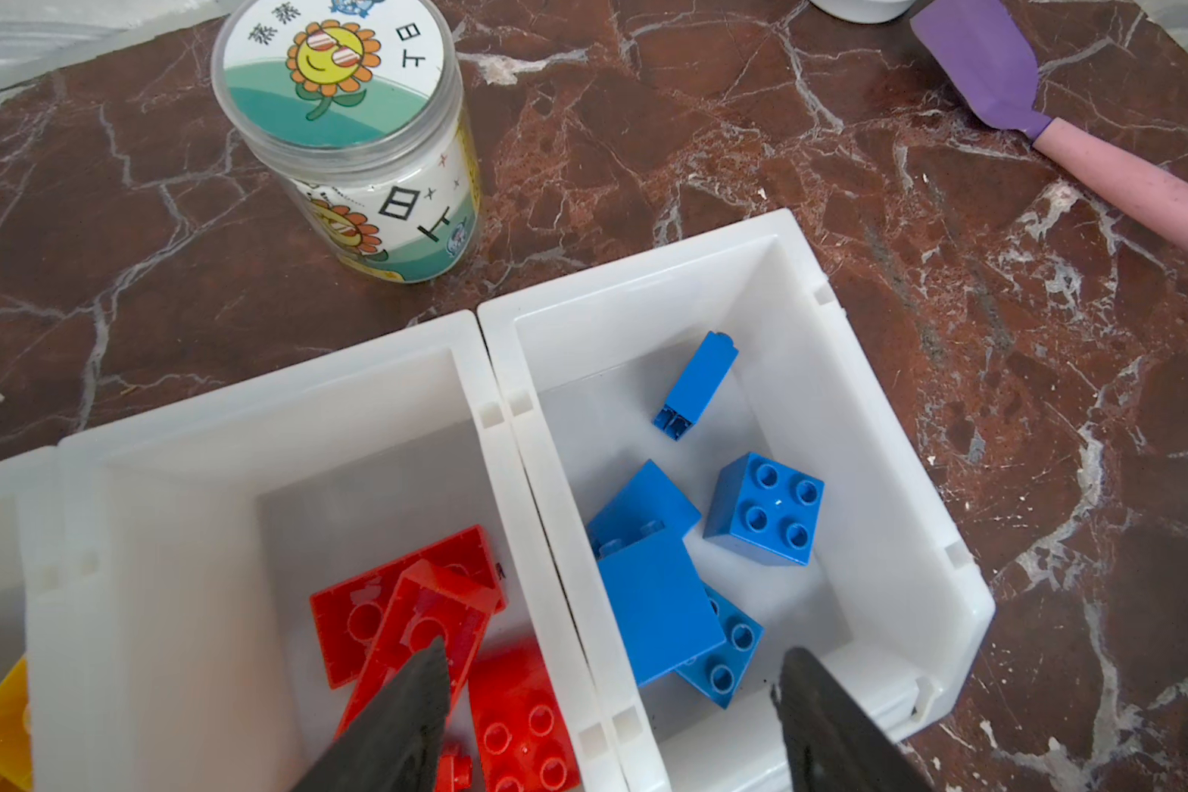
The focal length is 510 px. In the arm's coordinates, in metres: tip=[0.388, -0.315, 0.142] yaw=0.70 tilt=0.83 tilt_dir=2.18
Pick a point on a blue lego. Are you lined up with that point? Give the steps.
Blue lego: at (769, 497)
Spot straight below the gripper: (595, 647)
Error right in the picture ≈ 0.070 m
Error up in the picture ≈ 0.044 m
Picture right, in the arm's axes = (cos(yaw), sin(yaw)) = (cos(0.70), sin(0.70)) = (0.765, 0.644)
Picture up, in the arm's axes = (-sin(yaw), cos(yaw)) = (-0.644, 0.765)
Move = error right × picture right + error up × picture up = 0.070 × (0.765, 0.644) + 0.044 × (-0.644, 0.765) = (0.025, 0.079) m
Target = tip + move = (0.388, -0.315) + (0.025, 0.079) = (0.413, -0.236) m
Length of the move = √(0.025² + 0.079²) = 0.083 m
Lined up (within 0.02 m)? 0.083 ≥ 0.02, so no
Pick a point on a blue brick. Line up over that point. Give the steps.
Blue brick: at (668, 624)
Spot straight below the gripper: (595, 647)
Error right in the picture ≈ 0.027 m
Error up in the picture ≈ 0.004 m
Picture right, in the arm's axes = (cos(yaw), sin(yaw)) = (cos(0.70), sin(0.70)) = (0.765, 0.644)
Picture up, in the arm's axes = (-sin(yaw), cos(yaw)) = (-0.644, 0.765)
Move = error right × picture right + error up × picture up = 0.027 × (0.765, 0.644) + 0.004 × (-0.644, 0.765) = (0.018, 0.020) m
Target = tip + move = (0.388, -0.315) + (0.018, 0.020) = (0.406, -0.295) m
Length of the move = √(0.018² + 0.020²) = 0.027 m
Lined up to begin with (within 0.02 m)? 0.027 ≥ 0.02, so no
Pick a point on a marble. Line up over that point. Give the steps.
Marble: at (1112, 381)
Spot straight below the gripper: (595, 647)
Error right in the picture ≈ 0.284 m
Error up in the picture ≈ 0.110 m
Picture right, in the arm's axes = (cos(yaw), sin(yaw)) = (cos(0.70), sin(0.70)) = (0.765, 0.644)
Picture up, in the arm's axes = (-sin(yaw), cos(yaw)) = (-0.644, 0.765)
Move = error right × picture right + error up × picture up = 0.284 × (0.765, 0.644) + 0.110 × (-0.644, 0.765) = (0.146, 0.267) m
Target = tip + move = (0.388, -0.315) + (0.146, 0.267) = (0.534, -0.048) m
Length of the move = √(0.146² + 0.267²) = 0.304 m
Lined up to begin with (within 0.02 m)? 0.304 ≥ 0.02, so no
